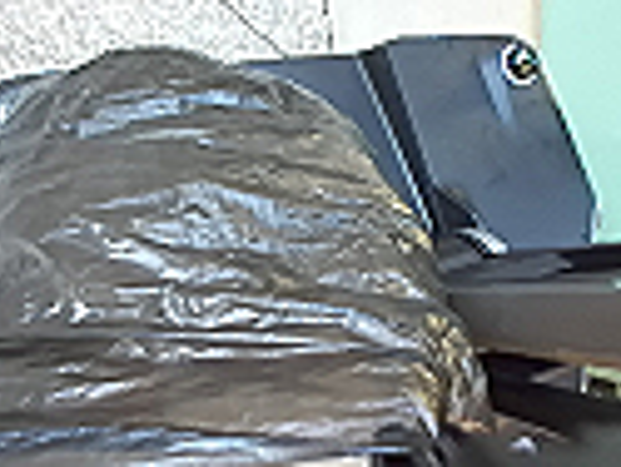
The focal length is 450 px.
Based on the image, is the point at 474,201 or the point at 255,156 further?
the point at 474,201

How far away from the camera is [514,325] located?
0.210 metres

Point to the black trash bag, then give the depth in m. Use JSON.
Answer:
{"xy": [191, 260], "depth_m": 0.159}

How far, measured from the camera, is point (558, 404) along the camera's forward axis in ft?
0.673

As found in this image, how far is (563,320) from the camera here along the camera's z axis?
19.6 cm

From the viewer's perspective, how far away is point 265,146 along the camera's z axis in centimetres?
20.4

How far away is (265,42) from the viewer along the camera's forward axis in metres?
0.758

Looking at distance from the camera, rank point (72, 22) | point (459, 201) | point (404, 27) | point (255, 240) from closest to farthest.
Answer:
point (255, 240), point (459, 201), point (72, 22), point (404, 27)

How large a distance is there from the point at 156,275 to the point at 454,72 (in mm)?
496

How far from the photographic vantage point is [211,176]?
0.184 m

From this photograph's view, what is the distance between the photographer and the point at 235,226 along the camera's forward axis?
172 mm

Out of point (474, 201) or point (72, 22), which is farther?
point (72, 22)

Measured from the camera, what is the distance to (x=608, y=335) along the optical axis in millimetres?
184

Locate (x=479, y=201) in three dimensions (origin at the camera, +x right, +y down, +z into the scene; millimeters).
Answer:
(197, -38, 517)

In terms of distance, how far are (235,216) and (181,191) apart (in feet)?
0.077

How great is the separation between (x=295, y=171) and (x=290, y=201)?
0.062 feet

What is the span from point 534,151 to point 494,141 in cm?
6.0

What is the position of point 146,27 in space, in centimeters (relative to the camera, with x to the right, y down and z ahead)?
(-24.9, -31.6, 70.1)
